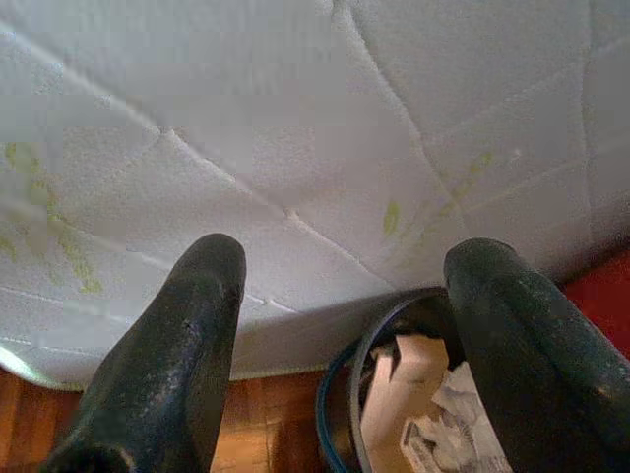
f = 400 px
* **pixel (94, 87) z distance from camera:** 18.1 centimeters.
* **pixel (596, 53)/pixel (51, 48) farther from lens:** Pixel (596, 53).
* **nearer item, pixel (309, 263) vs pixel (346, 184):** Pixel (346, 184).
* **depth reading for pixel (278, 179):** 25.7 centimeters.
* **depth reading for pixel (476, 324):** 8.6 centimeters.
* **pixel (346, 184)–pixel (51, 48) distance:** 17.6 centimeters.
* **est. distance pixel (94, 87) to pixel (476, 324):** 18.6 centimeters.
